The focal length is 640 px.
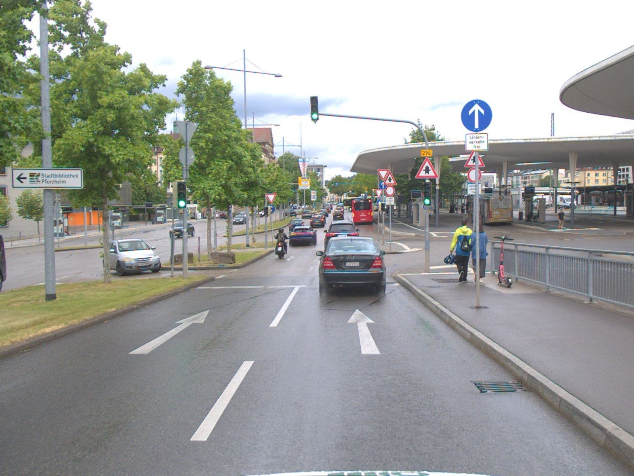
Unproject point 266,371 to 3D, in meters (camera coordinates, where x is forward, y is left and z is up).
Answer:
(7.24, 0.57, -1.43)

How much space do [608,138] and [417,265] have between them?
120ft

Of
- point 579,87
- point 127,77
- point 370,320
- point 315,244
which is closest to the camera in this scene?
point 370,320

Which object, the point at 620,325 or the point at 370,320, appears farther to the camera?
the point at 370,320

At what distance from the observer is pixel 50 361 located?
7998mm

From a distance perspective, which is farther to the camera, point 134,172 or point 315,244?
point 315,244

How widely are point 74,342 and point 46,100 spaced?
10.1 meters

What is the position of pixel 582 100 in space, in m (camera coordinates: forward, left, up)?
(30.69, -12.98, 6.39)

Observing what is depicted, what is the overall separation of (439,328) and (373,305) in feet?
11.0

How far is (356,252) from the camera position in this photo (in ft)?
51.0

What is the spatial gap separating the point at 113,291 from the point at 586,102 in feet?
79.9

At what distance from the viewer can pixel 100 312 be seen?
40.0 ft

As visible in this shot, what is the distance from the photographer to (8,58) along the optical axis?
10846 millimetres

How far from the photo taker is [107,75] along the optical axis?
17248 mm

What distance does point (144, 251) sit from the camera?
89.3 ft

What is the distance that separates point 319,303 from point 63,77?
961 cm

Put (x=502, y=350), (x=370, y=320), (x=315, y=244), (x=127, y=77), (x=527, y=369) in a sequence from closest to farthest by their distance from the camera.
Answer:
(x=527, y=369)
(x=502, y=350)
(x=370, y=320)
(x=127, y=77)
(x=315, y=244)

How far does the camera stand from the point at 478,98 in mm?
11762

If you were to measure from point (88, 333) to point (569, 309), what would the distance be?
804cm

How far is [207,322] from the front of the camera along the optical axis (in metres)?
11.4

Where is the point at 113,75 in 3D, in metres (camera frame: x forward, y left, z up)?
(17.05, 5.35, 4.06)

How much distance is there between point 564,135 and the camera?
54933 millimetres

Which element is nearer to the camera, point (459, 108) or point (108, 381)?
point (108, 381)
